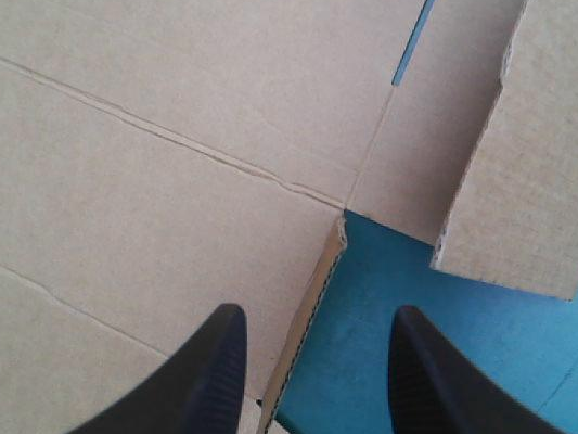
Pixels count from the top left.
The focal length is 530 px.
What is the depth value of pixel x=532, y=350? 9.1 inches
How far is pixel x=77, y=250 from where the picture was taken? 10.9 inches
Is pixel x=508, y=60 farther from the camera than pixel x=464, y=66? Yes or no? no
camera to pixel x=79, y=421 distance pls 11.1 inches
